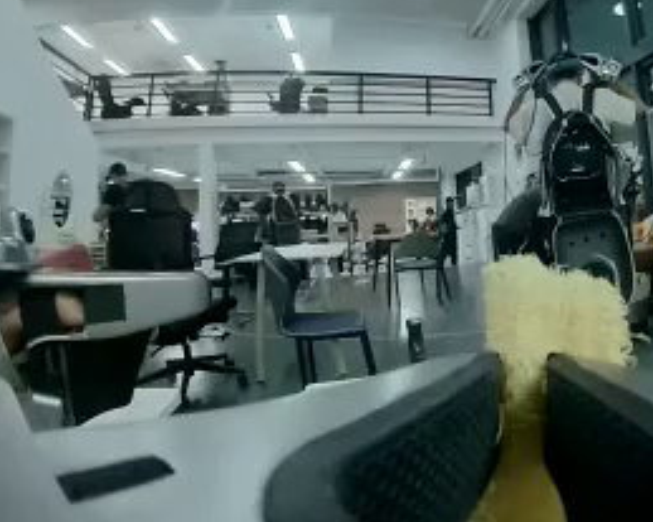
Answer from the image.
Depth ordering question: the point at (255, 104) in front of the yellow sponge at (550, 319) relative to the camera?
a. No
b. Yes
a
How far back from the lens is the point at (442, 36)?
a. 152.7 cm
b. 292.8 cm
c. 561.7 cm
c
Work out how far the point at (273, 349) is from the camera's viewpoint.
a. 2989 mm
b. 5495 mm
a
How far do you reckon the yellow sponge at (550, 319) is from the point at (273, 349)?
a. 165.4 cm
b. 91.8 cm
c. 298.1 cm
c
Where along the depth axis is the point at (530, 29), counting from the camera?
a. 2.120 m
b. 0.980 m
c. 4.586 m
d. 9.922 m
c
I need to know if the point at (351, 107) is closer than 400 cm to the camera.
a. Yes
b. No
b
